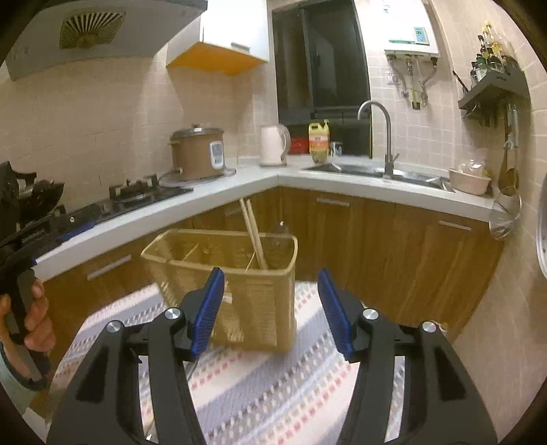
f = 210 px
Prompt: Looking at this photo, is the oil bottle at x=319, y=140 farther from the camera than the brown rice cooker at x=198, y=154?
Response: yes

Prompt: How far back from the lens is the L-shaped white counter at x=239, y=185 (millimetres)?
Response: 746

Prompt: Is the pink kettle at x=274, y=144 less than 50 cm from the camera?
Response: no

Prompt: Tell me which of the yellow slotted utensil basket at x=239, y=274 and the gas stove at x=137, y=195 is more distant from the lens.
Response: gas stove

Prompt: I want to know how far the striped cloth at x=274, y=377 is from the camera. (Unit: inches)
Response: 8.4

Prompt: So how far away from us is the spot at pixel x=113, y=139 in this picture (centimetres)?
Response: 76.7

